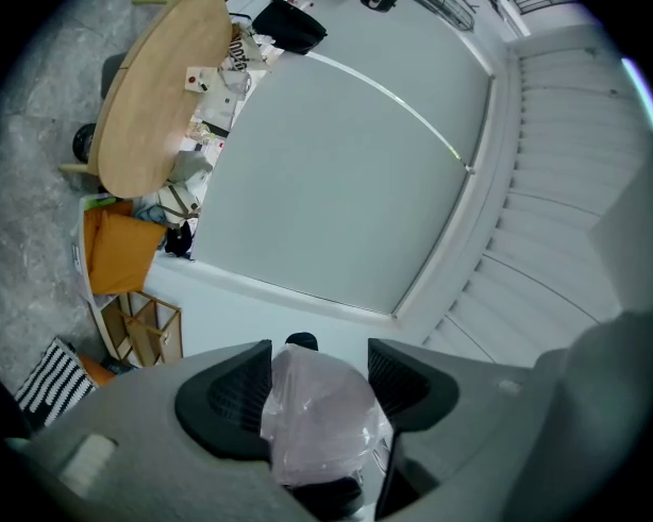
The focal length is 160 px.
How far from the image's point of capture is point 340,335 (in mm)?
1306

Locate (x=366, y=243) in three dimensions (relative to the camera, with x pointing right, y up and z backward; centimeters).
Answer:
(33.1, 14.2, -130.5)

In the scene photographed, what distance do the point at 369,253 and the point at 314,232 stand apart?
0.510 meters

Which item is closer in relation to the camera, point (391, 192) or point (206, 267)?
point (206, 267)

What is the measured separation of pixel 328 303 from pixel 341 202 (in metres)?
0.844

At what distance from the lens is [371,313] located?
155.4 cm

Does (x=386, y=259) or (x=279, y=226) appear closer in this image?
(x=279, y=226)

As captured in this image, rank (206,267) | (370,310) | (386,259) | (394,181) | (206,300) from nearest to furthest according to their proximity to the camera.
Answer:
(206,300) < (206,267) < (394,181) < (386,259) < (370,310)

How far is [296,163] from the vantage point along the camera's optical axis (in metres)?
0.986

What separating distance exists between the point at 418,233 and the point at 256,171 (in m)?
1.450

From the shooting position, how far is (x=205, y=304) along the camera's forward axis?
94.0cm

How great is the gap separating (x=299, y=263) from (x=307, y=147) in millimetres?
846

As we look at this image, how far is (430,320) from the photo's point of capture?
55.10 inches

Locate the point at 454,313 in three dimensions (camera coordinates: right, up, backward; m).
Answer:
(1.326, -0.536, -1.359)

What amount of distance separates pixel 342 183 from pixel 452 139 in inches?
51.05

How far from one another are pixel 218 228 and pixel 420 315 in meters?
1.967

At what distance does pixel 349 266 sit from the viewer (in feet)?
4.386

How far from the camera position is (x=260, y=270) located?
1176 mm

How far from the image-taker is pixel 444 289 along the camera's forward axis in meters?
1.372

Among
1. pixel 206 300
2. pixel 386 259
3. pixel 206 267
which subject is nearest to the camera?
pixel 206 300

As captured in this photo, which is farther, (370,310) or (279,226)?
(370,310)

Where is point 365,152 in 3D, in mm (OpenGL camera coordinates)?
(291, 814, -1055)

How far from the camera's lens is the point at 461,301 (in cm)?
133.0
